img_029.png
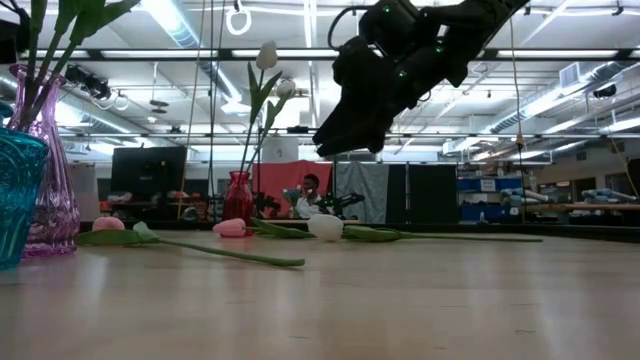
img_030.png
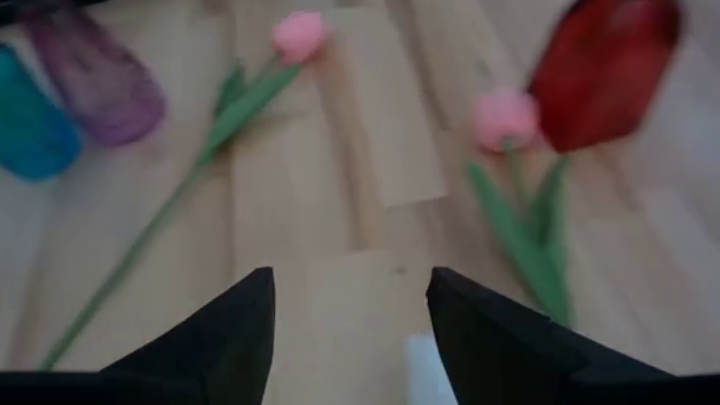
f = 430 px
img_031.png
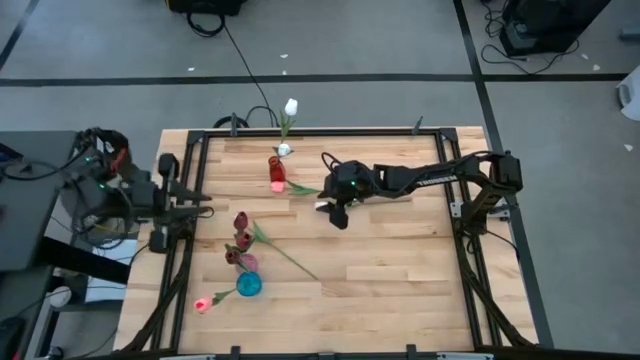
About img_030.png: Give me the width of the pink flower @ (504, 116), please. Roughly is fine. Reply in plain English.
I'd say 4 cm.
